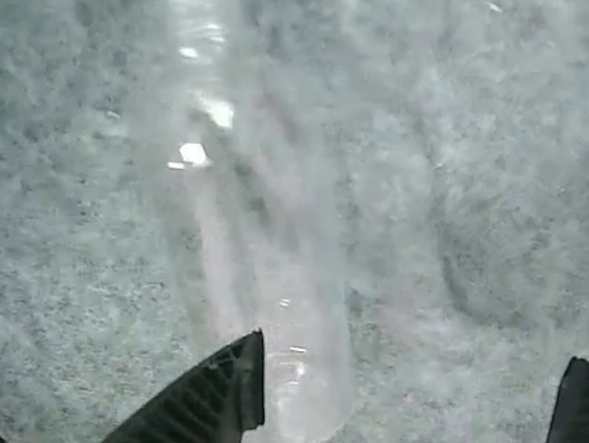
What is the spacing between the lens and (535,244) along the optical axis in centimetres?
16.4

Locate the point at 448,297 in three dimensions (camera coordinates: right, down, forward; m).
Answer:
(0.046, 0.022, 0.174)

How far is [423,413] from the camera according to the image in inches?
7.67

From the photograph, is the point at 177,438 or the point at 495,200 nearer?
the point at 177,438

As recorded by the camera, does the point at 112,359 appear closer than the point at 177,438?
No

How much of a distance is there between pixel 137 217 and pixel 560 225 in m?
0.117

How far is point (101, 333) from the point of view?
189 mm

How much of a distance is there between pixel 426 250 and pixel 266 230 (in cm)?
4.5

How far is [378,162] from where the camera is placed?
0.157 metres

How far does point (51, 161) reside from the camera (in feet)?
0.541

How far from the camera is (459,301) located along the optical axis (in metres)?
0.174

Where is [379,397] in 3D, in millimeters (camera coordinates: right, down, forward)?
(28, 58, 193)

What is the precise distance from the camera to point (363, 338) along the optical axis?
0.183m

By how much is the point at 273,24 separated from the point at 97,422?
0.145 meters

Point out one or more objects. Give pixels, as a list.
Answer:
- clear loose bottle (242, 206)

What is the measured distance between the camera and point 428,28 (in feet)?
0.466

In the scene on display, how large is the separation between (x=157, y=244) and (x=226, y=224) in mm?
21
